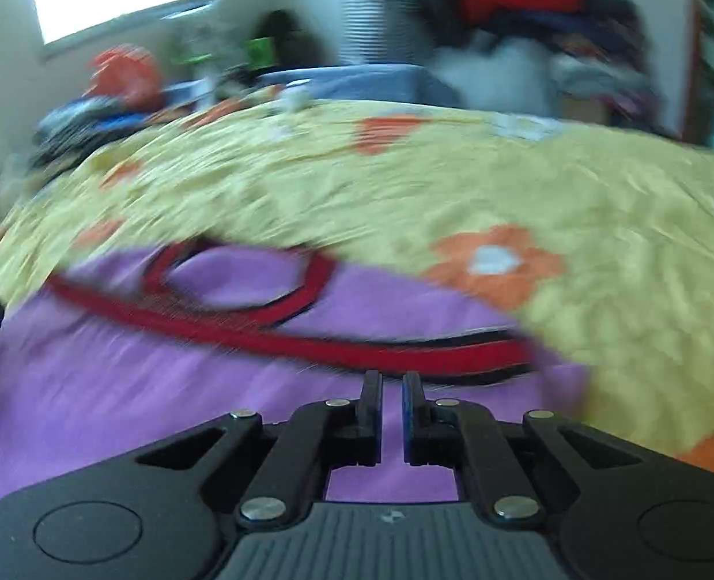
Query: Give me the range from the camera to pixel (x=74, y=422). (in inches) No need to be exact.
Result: 9 inches.
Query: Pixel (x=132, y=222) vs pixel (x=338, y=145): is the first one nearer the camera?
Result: Yes.
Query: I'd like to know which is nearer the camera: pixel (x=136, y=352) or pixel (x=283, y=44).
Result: Pixel (x=136, y=352).
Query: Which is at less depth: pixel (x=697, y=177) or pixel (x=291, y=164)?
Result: Pixel (x=697, y=177).
